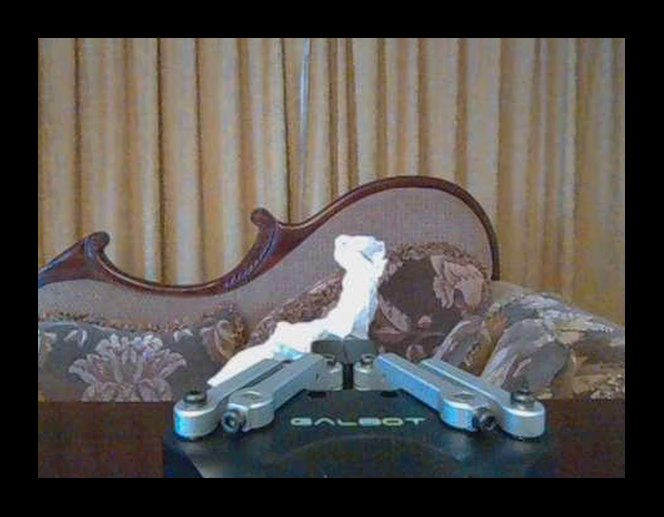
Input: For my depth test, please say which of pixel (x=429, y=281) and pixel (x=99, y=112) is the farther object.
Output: pixel (x=99, y=112)
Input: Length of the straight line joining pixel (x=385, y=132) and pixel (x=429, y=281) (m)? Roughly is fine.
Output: 1.0
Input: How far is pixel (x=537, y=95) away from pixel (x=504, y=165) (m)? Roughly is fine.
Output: 0.4
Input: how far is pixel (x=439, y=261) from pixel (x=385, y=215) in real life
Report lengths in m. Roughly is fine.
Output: 0.3
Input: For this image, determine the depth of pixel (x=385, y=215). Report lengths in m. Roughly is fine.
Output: 1.6
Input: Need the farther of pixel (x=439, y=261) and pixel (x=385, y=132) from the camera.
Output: pixel (x=385, y=132)
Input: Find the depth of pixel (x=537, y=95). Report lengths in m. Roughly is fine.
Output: 2.2
